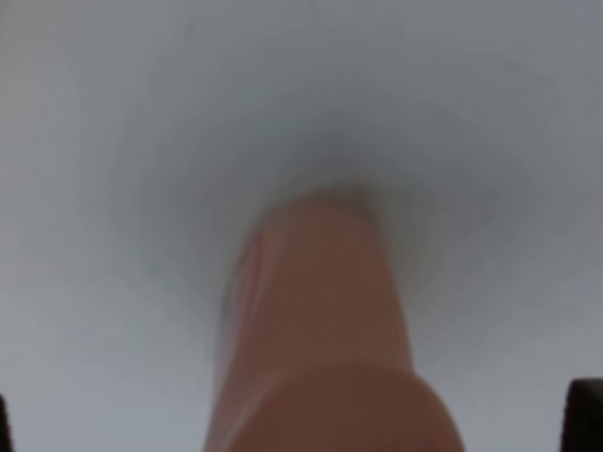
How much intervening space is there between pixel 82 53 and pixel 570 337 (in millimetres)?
122

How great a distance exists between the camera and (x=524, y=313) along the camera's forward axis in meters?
0.172

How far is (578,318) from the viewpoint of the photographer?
0.569 ft

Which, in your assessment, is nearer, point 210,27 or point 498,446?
point 210,27

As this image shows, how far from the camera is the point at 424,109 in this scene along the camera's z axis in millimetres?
160

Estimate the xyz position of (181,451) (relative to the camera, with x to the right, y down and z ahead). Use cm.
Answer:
(-2.8, 5.2, 17.6)

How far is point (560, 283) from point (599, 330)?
0.015 metres

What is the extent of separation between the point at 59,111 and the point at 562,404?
5.07 inches

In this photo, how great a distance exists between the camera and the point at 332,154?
16.1 centimetres

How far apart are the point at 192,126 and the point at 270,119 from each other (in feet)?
0.054

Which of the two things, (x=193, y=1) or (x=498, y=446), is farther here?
(x=498, y=446)

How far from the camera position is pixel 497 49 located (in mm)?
158

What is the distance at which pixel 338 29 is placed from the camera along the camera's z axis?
155 mm

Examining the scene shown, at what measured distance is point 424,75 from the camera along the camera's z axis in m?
0.159

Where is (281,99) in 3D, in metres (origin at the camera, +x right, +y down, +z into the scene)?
(-0.004, -0.026, 0.158)

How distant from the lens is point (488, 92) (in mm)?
160

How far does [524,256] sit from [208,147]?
0.072 metres

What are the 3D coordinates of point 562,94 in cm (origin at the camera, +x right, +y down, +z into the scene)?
(5.3, -2.7, 16.1)

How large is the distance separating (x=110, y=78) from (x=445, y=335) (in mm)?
92

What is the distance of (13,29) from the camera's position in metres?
0.151
